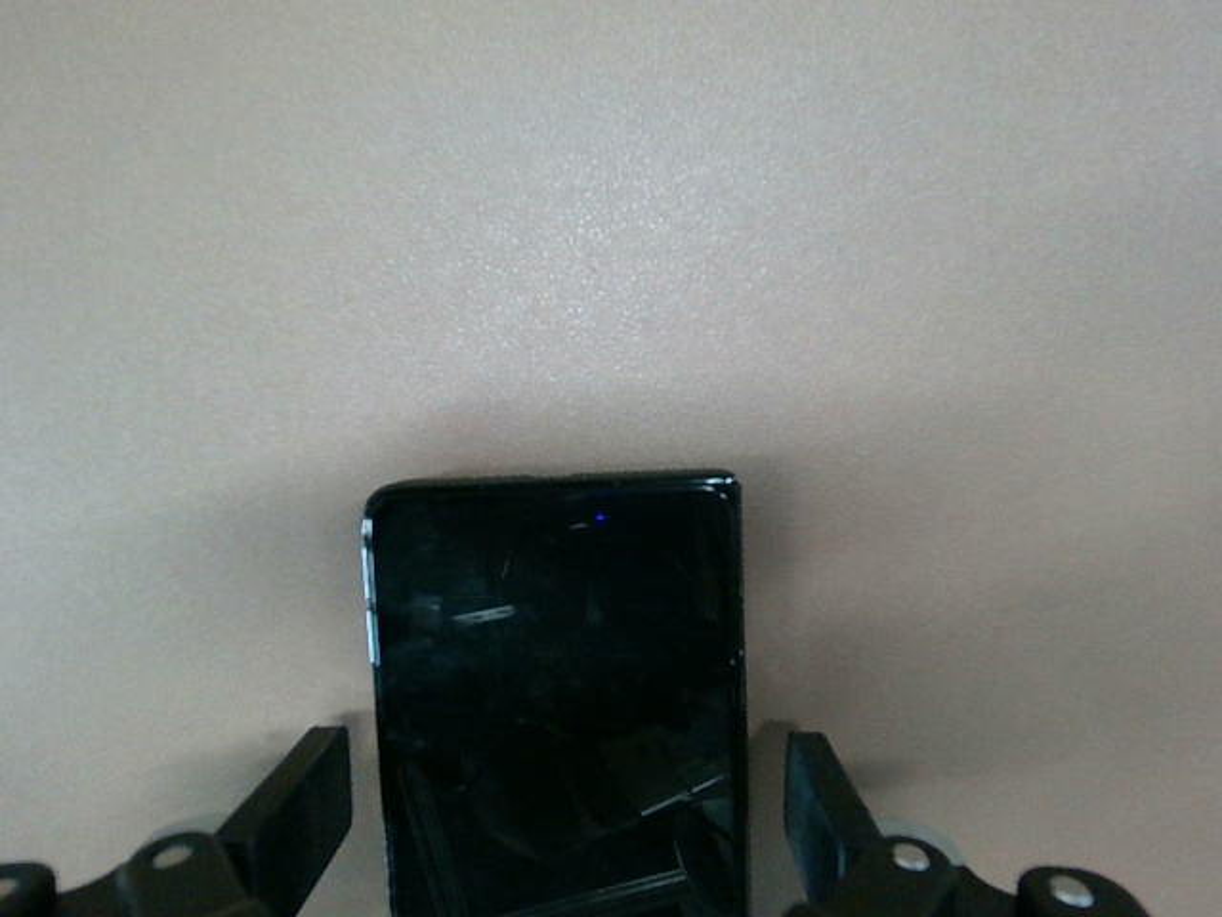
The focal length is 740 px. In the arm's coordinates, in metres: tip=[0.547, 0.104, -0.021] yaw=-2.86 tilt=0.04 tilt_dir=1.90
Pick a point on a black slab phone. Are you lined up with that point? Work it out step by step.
Black slab phone: at (552, 690)
Spot straight below the gripper: (570, 746)
Gap right in the image ≈ -0.001 m
Gap up in the image ≈ 0.025 m
Image right, in the arm's axes = (cos(yaw), sin(yaw)) = (cos(-2.86), sin(-2.86)) = (-0.961, -0.278)
Image up, in the arm's axes = (-sin(yaw), cos(yaw)) = (0.278, -0.961)
Move = gap right × image right + gap up × image up = -0.001 × (-0.961, -0.278) + 0.025 × (0.278, -0.961) = (0.008, -0.024) m
Target = tip + move = (0.547, 0.104) + (0.008, -0.024) = (0.555, 0.080) m
Length of the move = √(0.008² + (-0.024)²) = 0.025 m
Lined up (within 0.02 m)? 0.025 ≥ 0.02, so no
